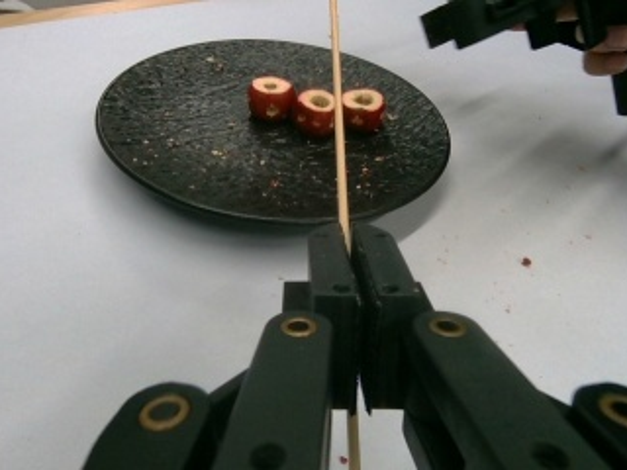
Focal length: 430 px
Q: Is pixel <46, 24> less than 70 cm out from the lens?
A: yes
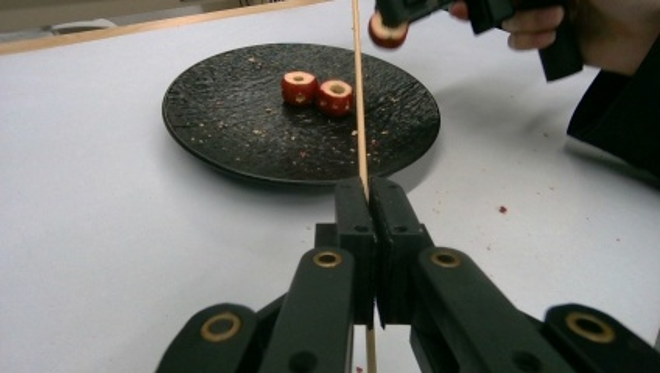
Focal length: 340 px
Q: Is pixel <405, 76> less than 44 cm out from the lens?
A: yes
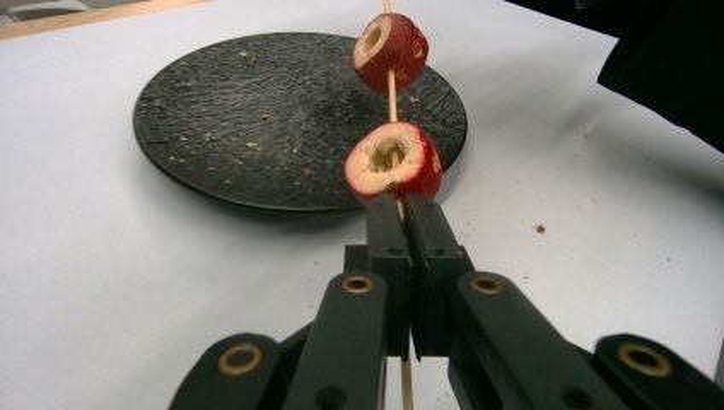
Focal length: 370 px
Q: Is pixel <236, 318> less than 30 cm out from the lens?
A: yes
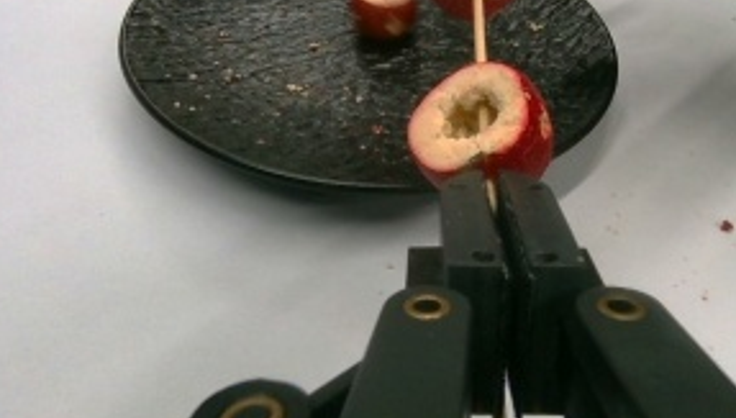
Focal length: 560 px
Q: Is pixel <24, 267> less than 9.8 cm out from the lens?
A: no
